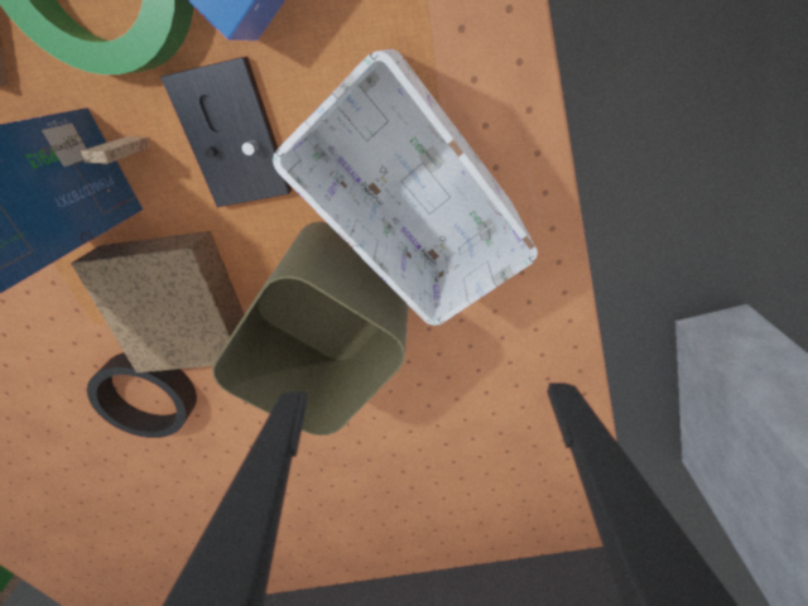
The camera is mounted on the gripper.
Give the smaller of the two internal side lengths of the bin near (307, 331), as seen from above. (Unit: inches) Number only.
4.0

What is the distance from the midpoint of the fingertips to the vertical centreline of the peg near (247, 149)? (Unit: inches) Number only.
4.9

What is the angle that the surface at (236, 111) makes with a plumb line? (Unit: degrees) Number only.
90

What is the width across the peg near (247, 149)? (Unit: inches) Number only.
0.3

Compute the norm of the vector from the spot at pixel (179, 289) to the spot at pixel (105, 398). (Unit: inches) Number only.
7.4

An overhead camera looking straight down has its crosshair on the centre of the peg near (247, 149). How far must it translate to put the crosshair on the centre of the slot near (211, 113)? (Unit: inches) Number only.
1.3

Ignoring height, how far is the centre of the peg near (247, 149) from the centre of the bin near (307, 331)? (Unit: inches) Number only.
5.3

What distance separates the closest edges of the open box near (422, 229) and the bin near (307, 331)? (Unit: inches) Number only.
0.7

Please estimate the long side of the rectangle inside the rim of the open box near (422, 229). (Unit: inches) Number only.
5.3

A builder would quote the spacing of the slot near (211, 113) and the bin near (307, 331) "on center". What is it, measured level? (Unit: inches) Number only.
6.4

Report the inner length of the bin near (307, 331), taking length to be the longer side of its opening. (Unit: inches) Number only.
4.5

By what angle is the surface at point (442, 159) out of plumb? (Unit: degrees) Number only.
90

